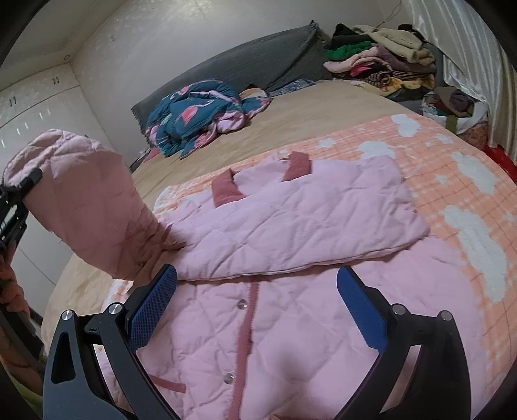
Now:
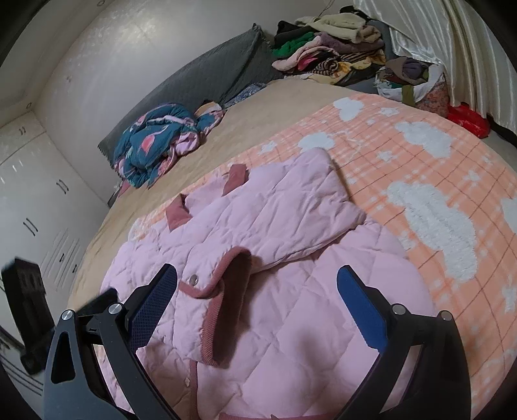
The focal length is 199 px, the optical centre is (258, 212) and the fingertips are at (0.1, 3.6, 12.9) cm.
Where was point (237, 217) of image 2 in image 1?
[312, 204]
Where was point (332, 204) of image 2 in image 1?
[406, 212]
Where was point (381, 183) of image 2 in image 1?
[439, 203]
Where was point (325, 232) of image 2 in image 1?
[402, 237]
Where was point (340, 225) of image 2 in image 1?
[414, 234]
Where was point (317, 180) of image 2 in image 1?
[394, 187]
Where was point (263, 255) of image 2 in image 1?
[342, 248]
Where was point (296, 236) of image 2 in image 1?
[379, 235]
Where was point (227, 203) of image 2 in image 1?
[297, 187]
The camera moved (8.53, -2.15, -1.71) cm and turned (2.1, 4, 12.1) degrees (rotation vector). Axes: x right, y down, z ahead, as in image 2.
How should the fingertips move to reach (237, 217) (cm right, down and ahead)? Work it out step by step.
In image 1: (312, 204)
Lens distortion: small
Without the rotation = (312, 204) rotated by (-2.1, -4, -12.1) degrees = (295, 202)
Parallax in x = 295 − 237 = 58 px
Pixels from centre = 295 − 258 = 37 px
Depth = (focal length × move right − pixels from centre × move ahead) ÷ parallax = (199 × 8.53 − 37 × (-1.71)) ÷ 58 = (1697.47 − (-63.27)) ÷ 58 = 1760.74 ÷ 58 = 30.4 cm
Right of the camera = (x − centre x) × depth ÷ focal length = (237 − 258) × 30.4 ÷ 199 = -3.2 cm
Down from the camera = (y − centre y) × depth ÷ focal length = (217 − 212) × 30.4 ÷ 199 = 0.8 cm
From the fingertips = (right, down, depth) − fingertips = (-3.2, 0.8, 30.4) − (0.1, 3.6, 12.9) = (-3.3, -2.8, 17.5) cm
If I closed now, would that point be between the fingertips? no
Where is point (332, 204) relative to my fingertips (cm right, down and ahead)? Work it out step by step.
In image 1: (406, 212)
Lens distortion: too large to triangulate
Estimated depth ≈ 24.0 cm
Right of the camera ≈ 9.4 cm
Down from the camera ≈ -1.1 cm
From the fingertips = (right, down, depth) − fingertips = (9.4, -1.1, 24.0) − (0.1, 3.6, 12.9) = (9.3, -4.7, 11.1) cm
If I closed now, would that point be between the fingertips? no
